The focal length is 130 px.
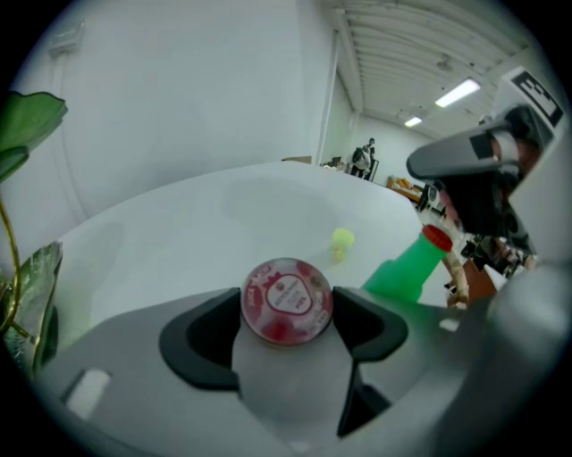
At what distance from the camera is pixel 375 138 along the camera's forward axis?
12.362 ft

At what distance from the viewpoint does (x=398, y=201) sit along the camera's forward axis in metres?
0.364

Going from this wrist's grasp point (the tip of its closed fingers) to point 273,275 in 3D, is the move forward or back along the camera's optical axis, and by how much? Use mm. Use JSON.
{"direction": "back", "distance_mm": 31}

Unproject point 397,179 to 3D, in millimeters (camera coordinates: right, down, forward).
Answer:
(3857, -1515, 3824)

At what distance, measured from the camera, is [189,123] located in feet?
1.122

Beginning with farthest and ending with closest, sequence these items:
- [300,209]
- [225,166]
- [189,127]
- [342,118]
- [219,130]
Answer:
[342,118], [225,166], [219,130], [189,127], [300,209]

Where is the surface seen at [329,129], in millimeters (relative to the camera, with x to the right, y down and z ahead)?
(795, -1763, 2182)

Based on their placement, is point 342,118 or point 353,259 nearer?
point 353,259

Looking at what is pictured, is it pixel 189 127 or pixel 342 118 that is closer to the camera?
pixel 189 127

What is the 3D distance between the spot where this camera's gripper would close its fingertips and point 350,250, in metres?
0.093

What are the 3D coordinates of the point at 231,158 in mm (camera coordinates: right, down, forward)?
(-262, -303, 567)

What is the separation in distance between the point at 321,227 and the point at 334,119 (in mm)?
3056

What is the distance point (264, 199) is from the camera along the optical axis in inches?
10.13

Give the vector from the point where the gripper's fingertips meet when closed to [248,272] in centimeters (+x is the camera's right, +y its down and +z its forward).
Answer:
(-4.5, -0.5, 1.3)

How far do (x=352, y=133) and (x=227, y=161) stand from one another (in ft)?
16.929

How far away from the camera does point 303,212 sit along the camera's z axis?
0.229 meters

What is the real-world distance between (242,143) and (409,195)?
485.6cm

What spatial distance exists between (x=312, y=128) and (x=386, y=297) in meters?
1.509

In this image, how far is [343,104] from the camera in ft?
7.980

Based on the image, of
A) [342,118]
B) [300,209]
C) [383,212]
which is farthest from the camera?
[342,118]

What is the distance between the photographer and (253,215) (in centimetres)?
20.7

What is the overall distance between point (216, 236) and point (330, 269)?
0.141 m

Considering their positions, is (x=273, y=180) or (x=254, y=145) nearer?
(x=273, y=180)

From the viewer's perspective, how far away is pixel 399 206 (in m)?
0.326

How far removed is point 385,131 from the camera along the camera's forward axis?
3505mm

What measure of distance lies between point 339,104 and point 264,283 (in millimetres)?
3464

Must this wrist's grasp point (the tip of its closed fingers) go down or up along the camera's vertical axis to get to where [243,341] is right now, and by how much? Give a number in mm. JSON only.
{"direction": "down", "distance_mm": 35}
